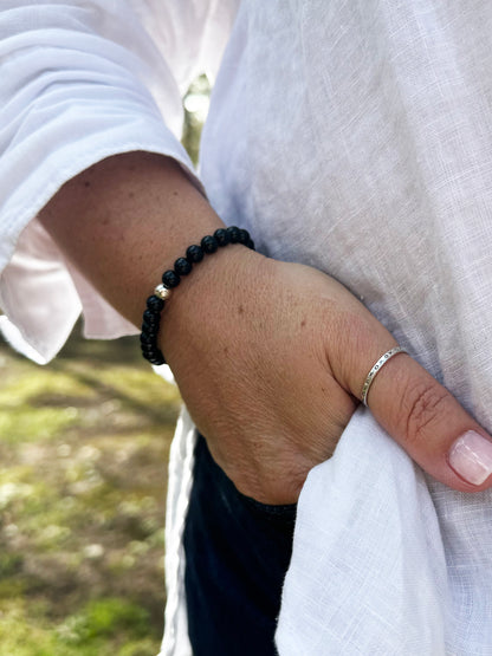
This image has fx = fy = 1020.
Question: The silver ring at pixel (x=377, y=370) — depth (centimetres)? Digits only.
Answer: 33.6

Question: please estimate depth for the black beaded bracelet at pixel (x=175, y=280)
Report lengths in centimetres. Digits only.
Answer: 36.7

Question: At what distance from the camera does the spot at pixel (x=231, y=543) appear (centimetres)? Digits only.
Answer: 42.9

